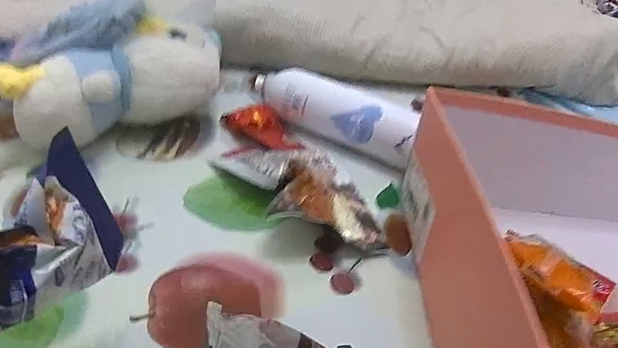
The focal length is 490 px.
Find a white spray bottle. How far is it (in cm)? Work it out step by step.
Location: (338, 113)
Edge pixels: (325, 138), (347, 84)
Span in the image = √((347 - 325)² + (138 - 84)²) = 58 px
Physical span ≈ 6.2 cm
Depth = focal length · physical span / span in the image = 490 · 6.2 / 58 = 52.4 cm
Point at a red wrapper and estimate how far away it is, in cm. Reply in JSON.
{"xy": [255, 121], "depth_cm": 50.3}
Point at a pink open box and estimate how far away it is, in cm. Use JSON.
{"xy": [476, 254], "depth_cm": 26.9}
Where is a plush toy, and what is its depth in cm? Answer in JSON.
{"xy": [112, 88], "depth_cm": 42.7}
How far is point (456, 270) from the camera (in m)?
0.30
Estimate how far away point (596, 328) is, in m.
0.32
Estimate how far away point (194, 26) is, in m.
0.51
